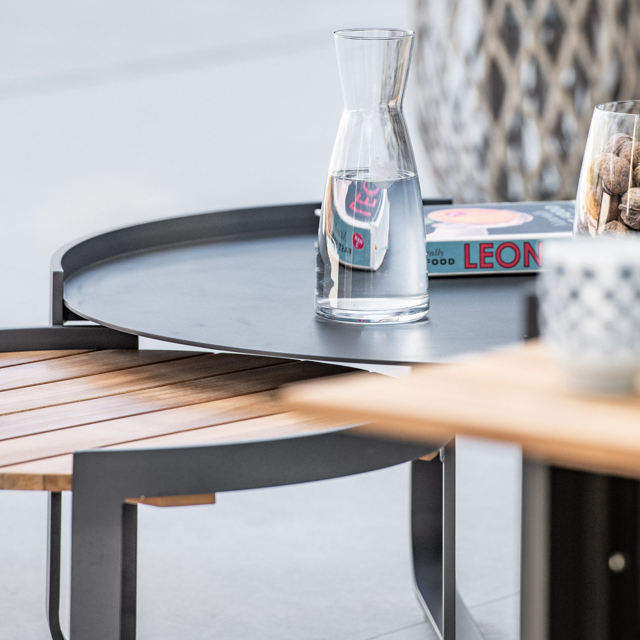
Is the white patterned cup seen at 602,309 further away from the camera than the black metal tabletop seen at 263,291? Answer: no
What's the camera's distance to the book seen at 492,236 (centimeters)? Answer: 176.6 centimeters
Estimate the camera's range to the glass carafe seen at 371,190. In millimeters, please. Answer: 1586 millimeters
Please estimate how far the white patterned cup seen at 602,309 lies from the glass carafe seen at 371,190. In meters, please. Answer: 0.463 meters
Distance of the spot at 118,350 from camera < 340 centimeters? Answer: yes
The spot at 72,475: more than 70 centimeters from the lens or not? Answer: yes
